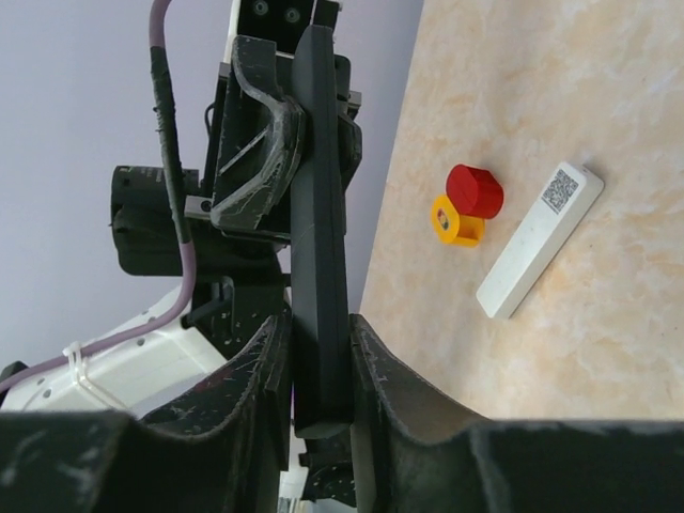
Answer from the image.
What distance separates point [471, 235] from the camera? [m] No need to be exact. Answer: 0.48m
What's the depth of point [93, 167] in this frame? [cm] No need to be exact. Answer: 63cm
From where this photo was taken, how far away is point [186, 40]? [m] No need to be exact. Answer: 0.64m
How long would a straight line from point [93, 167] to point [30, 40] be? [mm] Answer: 171mm
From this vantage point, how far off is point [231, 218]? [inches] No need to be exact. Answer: 8in
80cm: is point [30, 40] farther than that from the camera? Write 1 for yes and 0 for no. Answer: 0
